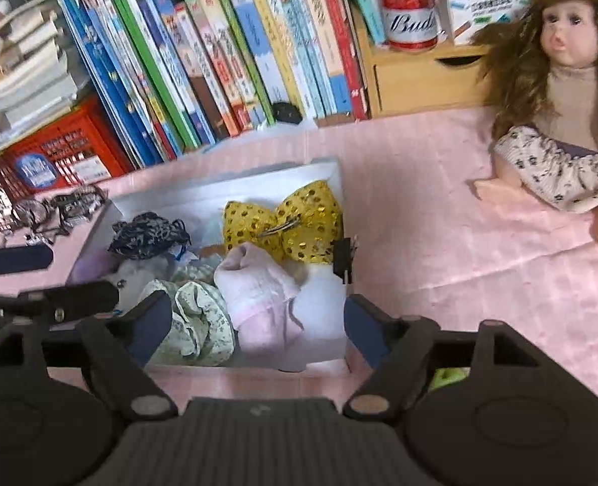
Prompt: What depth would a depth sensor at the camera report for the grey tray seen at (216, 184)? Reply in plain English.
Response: It's 42.4 cm away.

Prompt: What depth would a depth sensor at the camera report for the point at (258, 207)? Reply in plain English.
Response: It's 34.8 cm away.

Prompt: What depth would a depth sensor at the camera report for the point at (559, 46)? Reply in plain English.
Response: It's 24.7 cm away.

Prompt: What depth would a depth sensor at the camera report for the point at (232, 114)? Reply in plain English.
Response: It's 51.2 cm away.

